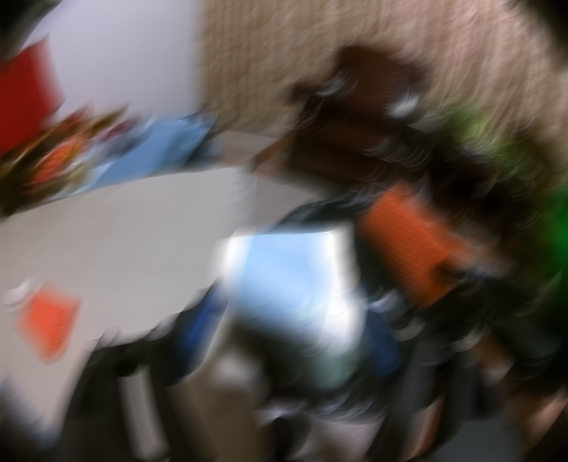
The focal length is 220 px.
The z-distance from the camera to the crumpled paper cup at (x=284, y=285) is 10.3 centimeters.
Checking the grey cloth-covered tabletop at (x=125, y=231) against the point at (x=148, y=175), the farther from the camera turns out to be the point at (x=148, y=175).
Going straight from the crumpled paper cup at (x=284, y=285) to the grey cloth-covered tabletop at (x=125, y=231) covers 38.1 centimeters.
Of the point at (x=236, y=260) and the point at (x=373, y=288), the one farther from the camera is the point at (x=373, y=288).
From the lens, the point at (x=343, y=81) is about 129.9 centimeters away.
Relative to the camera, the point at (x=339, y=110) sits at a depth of 140.7 centimeters.
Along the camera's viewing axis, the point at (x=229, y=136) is 190.2 centimeters out.
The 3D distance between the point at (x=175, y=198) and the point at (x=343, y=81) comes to 153.7 centimeters.
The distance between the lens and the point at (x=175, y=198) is 40.0 centimeters.
